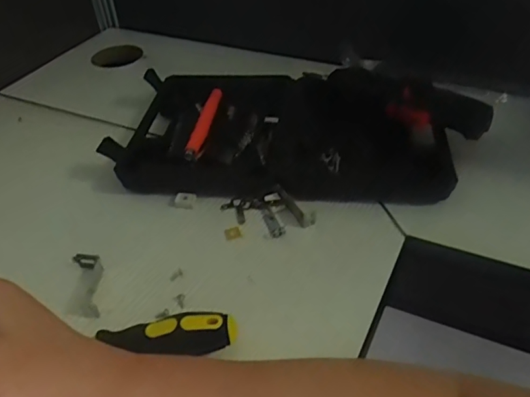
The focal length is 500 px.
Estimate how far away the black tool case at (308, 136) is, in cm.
54.9
